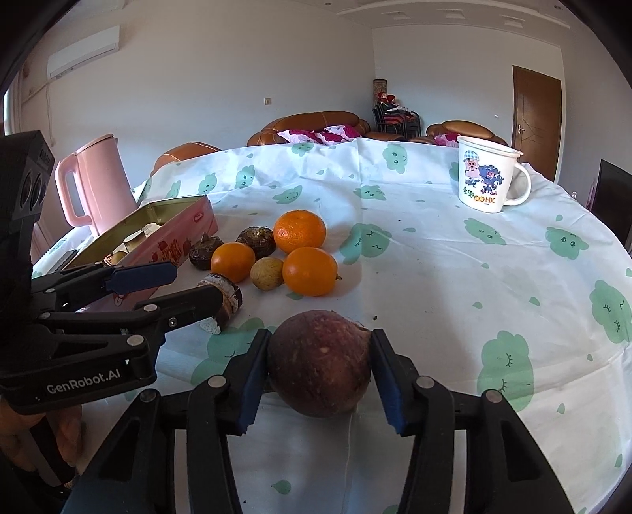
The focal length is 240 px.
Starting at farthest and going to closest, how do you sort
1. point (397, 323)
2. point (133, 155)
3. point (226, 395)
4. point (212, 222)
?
point (133, 155) > point (212, 222) > point (397, 323) > point (226, 395)

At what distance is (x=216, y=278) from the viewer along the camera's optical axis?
0.506 ft

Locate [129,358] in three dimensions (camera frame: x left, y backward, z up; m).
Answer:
(0.065, -0.061, -0.030)

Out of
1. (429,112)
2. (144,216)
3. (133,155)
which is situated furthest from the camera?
(429,112)

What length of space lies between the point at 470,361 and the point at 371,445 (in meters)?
0.077

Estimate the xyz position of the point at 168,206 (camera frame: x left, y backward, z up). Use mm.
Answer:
(226, -302, 99)

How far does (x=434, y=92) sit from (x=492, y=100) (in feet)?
3.359

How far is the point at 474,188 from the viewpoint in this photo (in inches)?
10.57

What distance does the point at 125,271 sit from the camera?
12.8 cm

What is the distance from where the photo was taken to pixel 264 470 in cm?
8.3

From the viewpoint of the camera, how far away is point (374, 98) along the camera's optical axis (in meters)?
3.514

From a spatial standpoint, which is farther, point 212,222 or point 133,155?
point 133,155

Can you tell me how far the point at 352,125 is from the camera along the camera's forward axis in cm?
305.1

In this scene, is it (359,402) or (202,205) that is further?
(202,205)

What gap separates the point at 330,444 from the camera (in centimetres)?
9.3

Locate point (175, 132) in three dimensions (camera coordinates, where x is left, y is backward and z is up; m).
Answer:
(1.436, -1.822, 1.403)

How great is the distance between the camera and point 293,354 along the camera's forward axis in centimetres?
9.0

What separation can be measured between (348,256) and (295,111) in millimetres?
3299

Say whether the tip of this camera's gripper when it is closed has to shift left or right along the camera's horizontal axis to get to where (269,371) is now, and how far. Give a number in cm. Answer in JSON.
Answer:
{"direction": "left", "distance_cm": 2.2}

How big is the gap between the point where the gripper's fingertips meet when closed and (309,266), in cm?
5.5

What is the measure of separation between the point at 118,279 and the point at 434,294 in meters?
0.226

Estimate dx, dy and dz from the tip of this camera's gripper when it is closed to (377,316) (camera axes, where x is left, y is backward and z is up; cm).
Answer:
(-3.7, -2.4, 0.8)

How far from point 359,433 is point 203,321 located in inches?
4.68

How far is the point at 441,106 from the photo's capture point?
2953mm

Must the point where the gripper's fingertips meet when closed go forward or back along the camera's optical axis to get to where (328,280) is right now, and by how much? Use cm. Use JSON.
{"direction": "forward", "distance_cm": 3.7}

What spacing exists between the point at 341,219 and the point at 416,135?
4.181 metres

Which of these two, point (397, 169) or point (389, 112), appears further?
point (389, 112)
